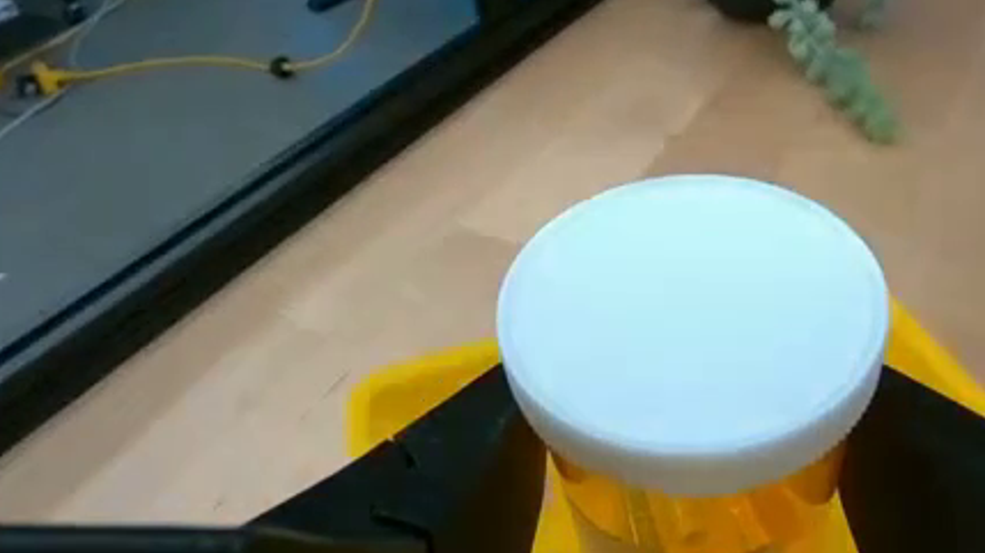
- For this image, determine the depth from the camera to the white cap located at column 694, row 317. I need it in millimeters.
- 81 mm
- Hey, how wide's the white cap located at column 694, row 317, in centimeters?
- 4.1 cm
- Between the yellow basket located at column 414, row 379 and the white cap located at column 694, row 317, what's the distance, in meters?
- 0.082 m
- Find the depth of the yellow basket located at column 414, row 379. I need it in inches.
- 5.7 in
